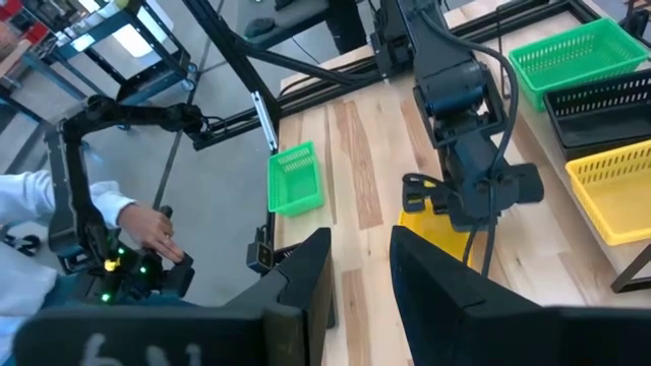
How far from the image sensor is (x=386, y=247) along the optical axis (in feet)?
1.920

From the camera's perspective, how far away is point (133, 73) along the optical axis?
3743 mm

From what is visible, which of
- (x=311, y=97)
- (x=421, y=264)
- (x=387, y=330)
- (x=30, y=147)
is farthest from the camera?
(x=30, y=147)

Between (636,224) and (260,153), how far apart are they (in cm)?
226.6

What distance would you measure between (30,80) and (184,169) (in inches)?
95.46

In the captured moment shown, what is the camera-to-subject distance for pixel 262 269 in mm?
627

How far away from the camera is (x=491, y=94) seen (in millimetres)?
355

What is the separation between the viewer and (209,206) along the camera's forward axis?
7.752 ft

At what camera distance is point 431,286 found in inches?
2.77

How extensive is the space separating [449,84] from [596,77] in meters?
0.309

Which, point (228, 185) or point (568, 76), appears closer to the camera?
point (568, 76)

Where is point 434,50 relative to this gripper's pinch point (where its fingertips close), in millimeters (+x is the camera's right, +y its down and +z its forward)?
(106, -169, 256)

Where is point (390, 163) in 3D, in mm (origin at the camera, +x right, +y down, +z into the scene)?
(125, -44, 689)

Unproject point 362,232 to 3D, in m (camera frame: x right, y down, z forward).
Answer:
(0.061, 0.091, 0.622)

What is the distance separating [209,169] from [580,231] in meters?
2.538

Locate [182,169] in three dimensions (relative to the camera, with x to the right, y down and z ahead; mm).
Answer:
(-1260, -127, 2779)

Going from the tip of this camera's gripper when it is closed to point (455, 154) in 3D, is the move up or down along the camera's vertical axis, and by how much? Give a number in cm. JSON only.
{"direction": "up", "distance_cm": 5.2}

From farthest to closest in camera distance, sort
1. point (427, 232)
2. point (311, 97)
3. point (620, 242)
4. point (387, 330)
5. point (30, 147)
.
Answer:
1. point (30, 147)
2. point (311, 97)
3. point (427, 232)
4. point (387, 330)
5. point (620, 242)

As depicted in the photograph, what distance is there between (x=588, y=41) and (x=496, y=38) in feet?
0.776

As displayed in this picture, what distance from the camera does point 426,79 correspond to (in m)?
0.363

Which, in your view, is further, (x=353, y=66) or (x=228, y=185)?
(x=228, y=185)

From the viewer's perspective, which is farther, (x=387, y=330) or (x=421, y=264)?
(x=387, y=330)

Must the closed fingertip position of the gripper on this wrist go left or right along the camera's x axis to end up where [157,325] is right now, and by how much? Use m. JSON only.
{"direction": "left", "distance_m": 0.029}

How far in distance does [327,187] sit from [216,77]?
3315mm

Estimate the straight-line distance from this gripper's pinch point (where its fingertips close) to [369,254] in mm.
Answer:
497

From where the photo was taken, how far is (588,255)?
17.88 inches

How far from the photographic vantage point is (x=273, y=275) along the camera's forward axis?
7.0cm
